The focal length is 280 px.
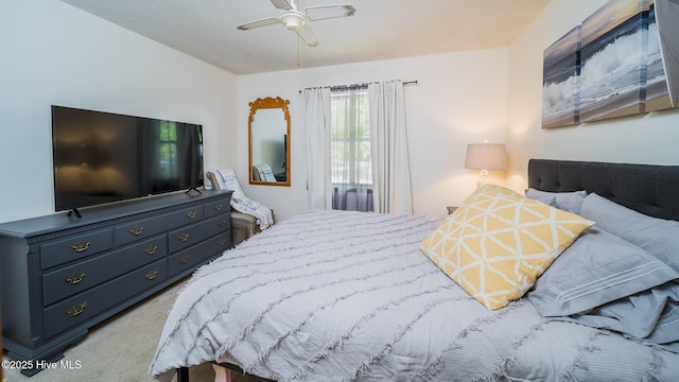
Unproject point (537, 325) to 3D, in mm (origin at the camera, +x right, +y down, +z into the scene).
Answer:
(701, 475, 991)

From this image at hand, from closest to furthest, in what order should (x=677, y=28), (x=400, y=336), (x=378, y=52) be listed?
(x=400, y=336) → (x=677, y=28) → (x=378, y=52)

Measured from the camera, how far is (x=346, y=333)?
1.04m

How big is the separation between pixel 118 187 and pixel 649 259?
3319 mm

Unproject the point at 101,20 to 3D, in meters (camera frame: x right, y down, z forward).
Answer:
(-2.12, -1.52, 2.50)

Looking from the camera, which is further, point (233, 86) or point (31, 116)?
point (233, 86)

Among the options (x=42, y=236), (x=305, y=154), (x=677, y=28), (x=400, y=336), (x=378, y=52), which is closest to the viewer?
(x=400, y=336)

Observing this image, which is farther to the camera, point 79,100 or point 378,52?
point 378,52

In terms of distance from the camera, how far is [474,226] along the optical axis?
1.40 meters

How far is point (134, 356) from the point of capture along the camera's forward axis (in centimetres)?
181

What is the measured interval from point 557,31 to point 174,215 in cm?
362

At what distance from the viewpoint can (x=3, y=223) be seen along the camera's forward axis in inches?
75.2

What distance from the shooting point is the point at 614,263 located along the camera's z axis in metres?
0.96

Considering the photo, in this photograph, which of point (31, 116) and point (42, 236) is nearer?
point (42, 236)

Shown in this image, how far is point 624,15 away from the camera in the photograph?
1.48 m

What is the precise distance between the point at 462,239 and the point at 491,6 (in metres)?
2.10

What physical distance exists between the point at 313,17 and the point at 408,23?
3.08ft

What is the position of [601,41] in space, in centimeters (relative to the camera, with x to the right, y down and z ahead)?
(154, -88, 165)

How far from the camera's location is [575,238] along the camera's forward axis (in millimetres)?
1124

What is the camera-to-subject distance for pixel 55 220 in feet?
6.58

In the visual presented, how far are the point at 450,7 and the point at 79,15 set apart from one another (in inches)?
122

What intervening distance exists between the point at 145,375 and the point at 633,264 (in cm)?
239

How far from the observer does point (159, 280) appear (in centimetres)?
255
